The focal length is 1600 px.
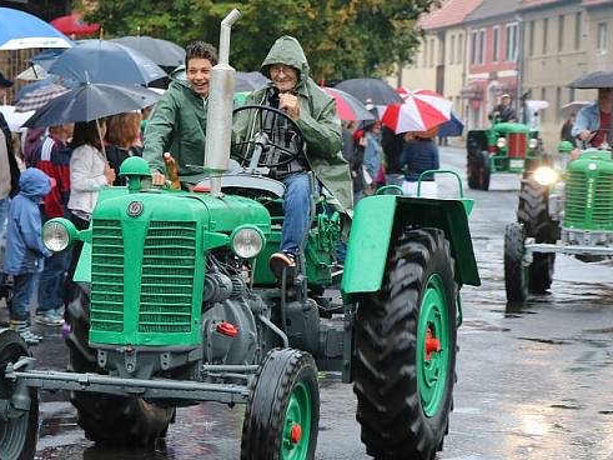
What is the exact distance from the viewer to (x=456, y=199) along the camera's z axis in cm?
915

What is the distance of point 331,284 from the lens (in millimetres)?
9017

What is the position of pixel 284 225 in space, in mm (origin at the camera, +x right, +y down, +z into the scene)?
(-115, -22, 8206)

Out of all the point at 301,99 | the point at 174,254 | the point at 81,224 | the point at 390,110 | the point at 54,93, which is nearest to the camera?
the point at 174,254

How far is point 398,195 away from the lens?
8560 millimetres

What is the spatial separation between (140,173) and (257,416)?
4.83ft

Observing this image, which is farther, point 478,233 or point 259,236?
point 478,233

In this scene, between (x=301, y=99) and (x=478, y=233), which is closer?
(x=301, y=99)

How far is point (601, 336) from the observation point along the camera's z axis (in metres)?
13.8

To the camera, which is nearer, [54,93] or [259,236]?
[259,236]

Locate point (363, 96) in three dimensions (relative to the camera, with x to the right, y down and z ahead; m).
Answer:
(0.83, -1.92, 23.17)

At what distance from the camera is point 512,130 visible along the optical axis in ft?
127

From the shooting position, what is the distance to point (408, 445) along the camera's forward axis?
8.18m

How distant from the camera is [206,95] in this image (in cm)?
910

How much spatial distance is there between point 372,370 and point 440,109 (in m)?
15.1

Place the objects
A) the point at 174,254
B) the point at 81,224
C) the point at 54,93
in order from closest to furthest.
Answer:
the point at 174,254 < the point at 81,224 < the point at 54,93

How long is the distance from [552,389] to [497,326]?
3.52m

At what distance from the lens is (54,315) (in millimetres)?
14203

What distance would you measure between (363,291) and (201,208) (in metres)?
1.12

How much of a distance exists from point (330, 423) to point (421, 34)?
31082 mm

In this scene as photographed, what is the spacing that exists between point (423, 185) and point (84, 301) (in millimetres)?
10376

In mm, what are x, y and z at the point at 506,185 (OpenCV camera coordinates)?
(5233, -1160, 42258)

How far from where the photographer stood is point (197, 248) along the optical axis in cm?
726
